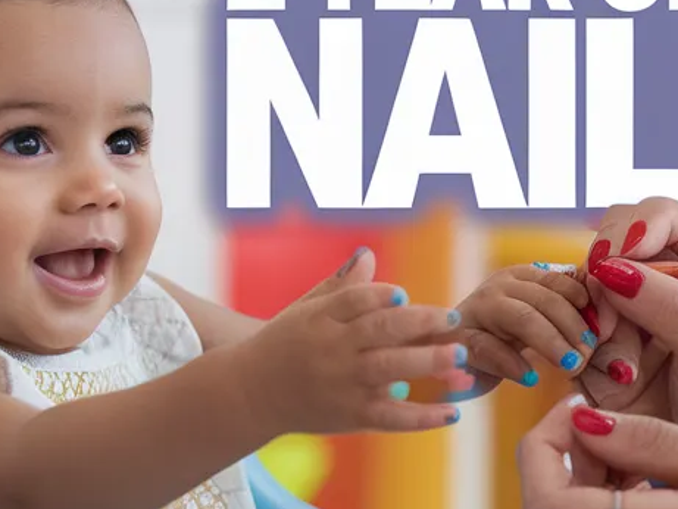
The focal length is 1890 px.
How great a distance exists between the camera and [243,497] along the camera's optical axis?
4.12 feet

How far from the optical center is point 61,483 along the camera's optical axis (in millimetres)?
933

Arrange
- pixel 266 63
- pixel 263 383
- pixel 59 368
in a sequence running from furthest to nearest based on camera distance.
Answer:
pixel 266 63, pixel 59 368, pixel 263 383

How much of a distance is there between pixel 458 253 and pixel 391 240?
14 centimetres

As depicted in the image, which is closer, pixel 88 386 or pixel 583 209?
pixel 88 386

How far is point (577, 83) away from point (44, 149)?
184cm

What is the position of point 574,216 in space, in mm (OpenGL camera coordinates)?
(355, 57, -2847)

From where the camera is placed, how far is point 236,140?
2.75m

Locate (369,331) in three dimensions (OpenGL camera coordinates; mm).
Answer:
(14, -34, -833)

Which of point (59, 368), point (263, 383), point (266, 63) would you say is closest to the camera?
point (263, 383)

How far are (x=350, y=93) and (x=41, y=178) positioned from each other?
1.73 metres

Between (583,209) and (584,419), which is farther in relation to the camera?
(583,209)

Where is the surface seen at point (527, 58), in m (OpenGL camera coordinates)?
(0.28, 0.30, -2.86)

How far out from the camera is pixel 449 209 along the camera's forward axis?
8.62 feet

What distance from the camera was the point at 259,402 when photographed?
0.88 meters

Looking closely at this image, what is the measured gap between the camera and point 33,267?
1.12 metres

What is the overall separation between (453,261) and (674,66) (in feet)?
1.74

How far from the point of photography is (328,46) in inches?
111

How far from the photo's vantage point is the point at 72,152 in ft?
3.67

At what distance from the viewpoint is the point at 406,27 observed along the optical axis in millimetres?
2836

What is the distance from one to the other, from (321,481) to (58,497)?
6.22ft

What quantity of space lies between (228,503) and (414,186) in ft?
5.12
